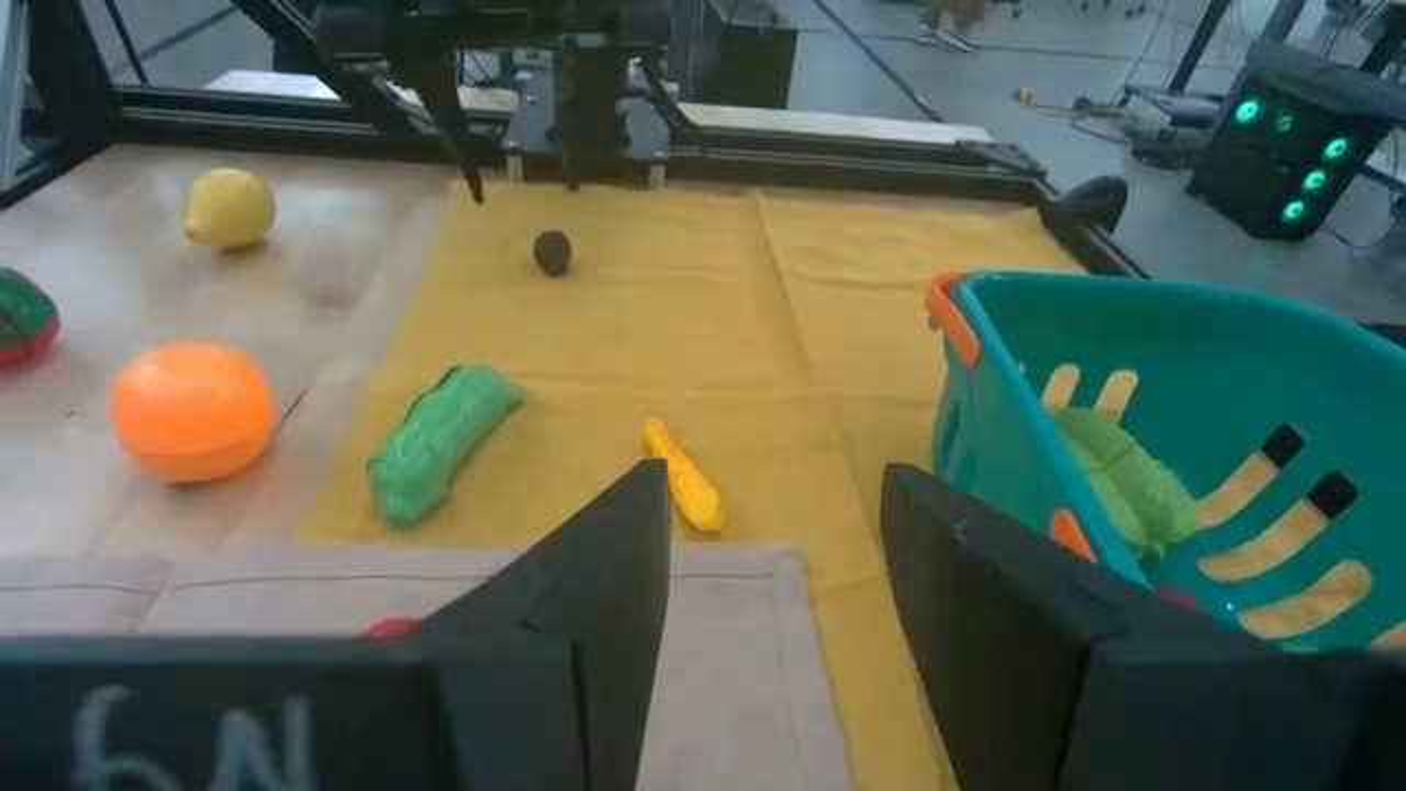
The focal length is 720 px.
Is the green cucumber at (466, 405)'s width bigger than 3.7 centimeters?
Answer: no
How far is the green cucumber at (466, 405) from where the picture was taken? In centimeters, please. Tell me briefly.
Answer: The green cucumber at (466, 405) sits 30.1 centimeters from the camera.
What distance is the teal basket at (1257, 370) from the camera at? In centimeters, please. Tell me briefly.
Answer: The distance between the lens and the teal basket at (1257, 370) is 29.2 centimeters.
